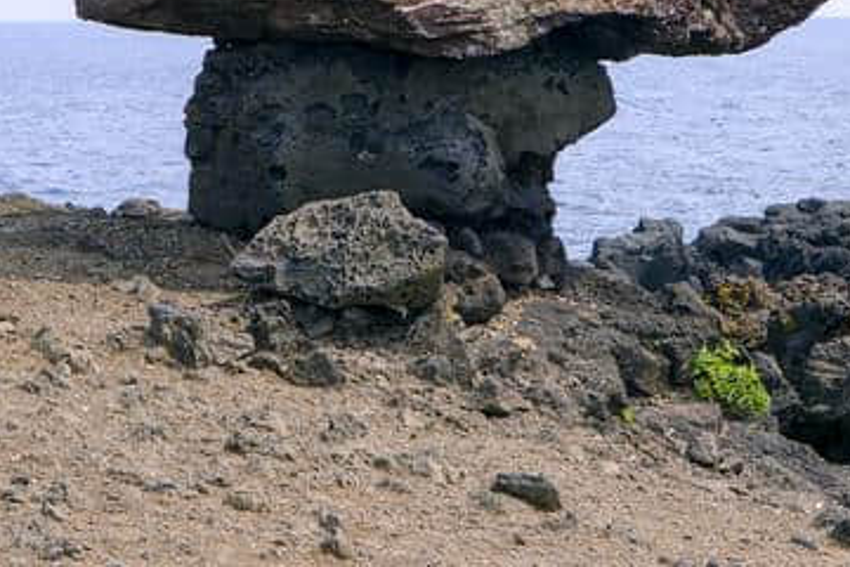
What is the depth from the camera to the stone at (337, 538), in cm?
1171.9
